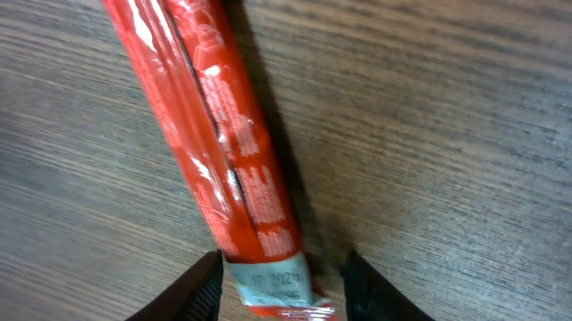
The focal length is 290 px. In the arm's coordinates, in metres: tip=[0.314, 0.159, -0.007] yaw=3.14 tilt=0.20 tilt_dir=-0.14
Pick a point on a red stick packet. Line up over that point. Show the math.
Red stick packet: pixel (175, 36)
Where the gripper would land: (282, 265)
Error right in the picture ≈ -0.025 m
Error up in the picture ≈ 0.070 m
Picture right, in the arm's axes = (cos(yaw), sin(yaw)) = (cos(3.14), sin(3.14)) = (-1.000, 0.002)
Picture up, in the arm's axes = (-sin(yaw), cos(yaw)) = (-0.002, -1.000)
Move = error right · picture right + error up · picture up = -0.025 · (-1.000, 0.002) + 0.070 · (-0.002, -1.000) = (0.025, -0.070) m
Goal = tip + move = (0.314, 0.159) + (0.025, -0.070) = (0.339, 0.089) m
Length of the move = √(0.025² + (-0.070)²) = 0.074 m
Lined up before the move (within 0.02 m)? 0.074 ≥ 0.02, so no
